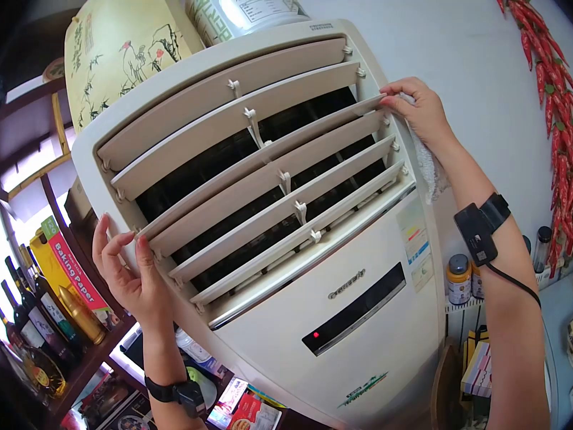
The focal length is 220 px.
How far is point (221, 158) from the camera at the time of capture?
0.359m

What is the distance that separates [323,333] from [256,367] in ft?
0.401

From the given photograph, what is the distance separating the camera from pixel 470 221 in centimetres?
17.7

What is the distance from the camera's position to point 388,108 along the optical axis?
0.961 feet

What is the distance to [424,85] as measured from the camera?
0.779 ft

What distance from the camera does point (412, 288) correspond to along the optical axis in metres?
0.368

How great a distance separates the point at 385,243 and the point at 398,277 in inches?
3.26

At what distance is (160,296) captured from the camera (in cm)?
21.1

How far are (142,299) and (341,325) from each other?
0.959 feet

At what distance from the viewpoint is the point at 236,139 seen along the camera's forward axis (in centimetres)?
37.0

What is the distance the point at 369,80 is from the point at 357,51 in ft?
0.177

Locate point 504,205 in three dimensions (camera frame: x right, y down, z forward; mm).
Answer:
(268, -14, 171)

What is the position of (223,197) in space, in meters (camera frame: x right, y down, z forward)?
(-0.077, -0.021, 0.259)

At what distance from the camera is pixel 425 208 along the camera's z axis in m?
0.349

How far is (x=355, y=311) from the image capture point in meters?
0.324

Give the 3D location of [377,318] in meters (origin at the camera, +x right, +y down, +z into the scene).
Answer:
(0.165, 0.190, 0.347)
